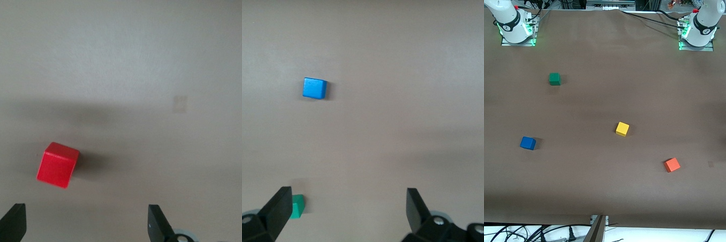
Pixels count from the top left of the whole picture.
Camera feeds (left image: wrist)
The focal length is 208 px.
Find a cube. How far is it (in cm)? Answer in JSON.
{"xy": [57, 165], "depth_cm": 31.0}
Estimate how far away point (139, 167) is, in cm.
36.3
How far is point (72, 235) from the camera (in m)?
0.392
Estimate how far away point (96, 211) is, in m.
0.381
